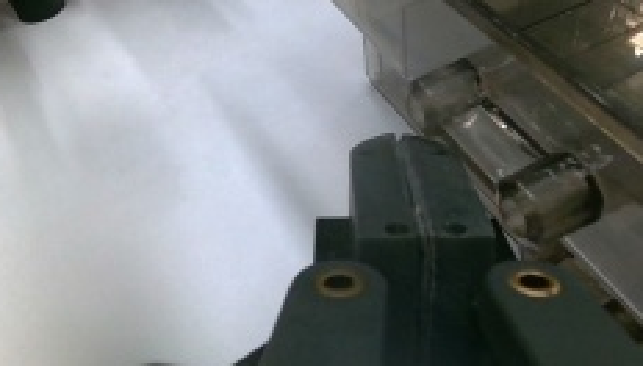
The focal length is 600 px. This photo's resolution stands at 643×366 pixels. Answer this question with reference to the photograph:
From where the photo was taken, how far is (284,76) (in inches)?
9.73

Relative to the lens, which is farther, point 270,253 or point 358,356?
point 270,253

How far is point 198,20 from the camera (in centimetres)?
28.3

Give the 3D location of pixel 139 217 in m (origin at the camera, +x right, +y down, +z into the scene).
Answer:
(-0.062, 0.012, 0.208)

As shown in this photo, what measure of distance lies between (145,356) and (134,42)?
0.16 meters

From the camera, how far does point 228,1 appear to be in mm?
290

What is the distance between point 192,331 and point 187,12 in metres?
0.17

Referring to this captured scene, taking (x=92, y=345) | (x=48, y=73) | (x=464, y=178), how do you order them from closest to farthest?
(x=464, y=178), (x=92, y=345), (x=48, y=73)

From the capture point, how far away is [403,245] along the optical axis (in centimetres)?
7.7

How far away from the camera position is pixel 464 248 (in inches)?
2.98

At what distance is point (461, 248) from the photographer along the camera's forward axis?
76mm

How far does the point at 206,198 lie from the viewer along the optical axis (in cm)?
20.9

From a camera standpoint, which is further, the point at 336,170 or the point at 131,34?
the point at 131,34

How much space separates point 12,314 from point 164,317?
1.96 inches

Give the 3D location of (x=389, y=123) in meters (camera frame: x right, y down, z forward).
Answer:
(0.025, -0.022, 0.221)

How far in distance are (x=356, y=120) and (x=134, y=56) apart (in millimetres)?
113

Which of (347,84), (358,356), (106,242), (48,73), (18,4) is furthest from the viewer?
(18,4)

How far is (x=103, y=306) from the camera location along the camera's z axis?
0.19 meters

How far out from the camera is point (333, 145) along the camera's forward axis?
8.55 inches

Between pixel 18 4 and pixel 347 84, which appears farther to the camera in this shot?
pixel 18 4

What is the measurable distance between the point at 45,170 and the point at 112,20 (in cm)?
9.8

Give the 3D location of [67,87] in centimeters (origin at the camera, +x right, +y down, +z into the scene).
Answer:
(-11.0, -4.2, 26.4)
